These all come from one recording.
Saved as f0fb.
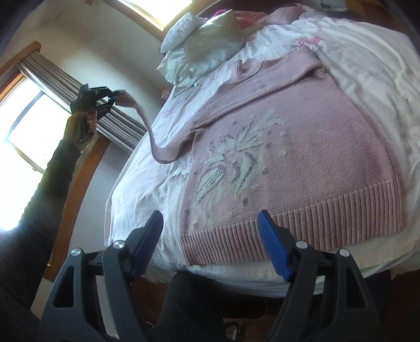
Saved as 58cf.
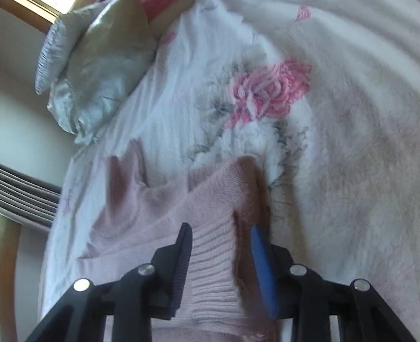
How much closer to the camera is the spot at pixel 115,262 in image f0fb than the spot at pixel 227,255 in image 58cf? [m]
0.113 m
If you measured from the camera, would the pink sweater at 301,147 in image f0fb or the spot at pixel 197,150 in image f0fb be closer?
the pink sweater at 301,147 in image f0fb
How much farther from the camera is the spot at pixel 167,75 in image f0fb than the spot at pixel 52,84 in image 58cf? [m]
0.354 m
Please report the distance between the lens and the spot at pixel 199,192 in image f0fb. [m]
0.362 m
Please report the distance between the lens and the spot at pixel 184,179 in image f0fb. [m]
0.438 m
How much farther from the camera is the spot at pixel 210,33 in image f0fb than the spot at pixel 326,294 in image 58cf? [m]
0.698 m
